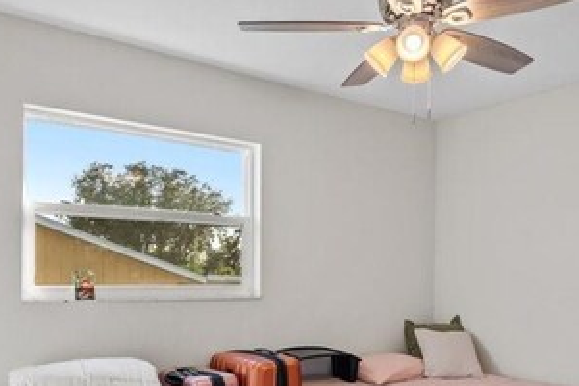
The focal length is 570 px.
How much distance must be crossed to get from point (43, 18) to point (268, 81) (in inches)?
54.1

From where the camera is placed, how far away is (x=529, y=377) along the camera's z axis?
3.72 meters

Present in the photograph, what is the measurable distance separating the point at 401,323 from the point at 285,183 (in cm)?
143

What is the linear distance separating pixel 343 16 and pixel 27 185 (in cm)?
181

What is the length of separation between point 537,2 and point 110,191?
7.72 ft

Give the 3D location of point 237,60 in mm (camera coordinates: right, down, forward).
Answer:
(-296, -752, 3505)

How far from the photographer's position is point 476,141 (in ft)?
14.3

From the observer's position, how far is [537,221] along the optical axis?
3.86 m

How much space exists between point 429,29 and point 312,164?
1.86 m

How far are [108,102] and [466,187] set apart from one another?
264 cm

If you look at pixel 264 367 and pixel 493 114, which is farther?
pixel 493 114

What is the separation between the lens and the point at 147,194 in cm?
343

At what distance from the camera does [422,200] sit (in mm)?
4541

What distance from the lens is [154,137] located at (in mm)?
3488

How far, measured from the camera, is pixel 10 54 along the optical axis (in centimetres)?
299

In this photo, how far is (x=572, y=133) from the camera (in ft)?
12.2

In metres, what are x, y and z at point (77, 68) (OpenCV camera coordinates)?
(-1.11, -0.63, 3.18)

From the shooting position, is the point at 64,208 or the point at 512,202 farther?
the point at 512,202

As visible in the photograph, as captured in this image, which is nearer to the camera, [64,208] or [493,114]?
[64,208]

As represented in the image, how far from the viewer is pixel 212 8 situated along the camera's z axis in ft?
9.41

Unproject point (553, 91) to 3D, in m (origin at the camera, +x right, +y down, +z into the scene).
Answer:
(1.76, -0.66, 3.87)
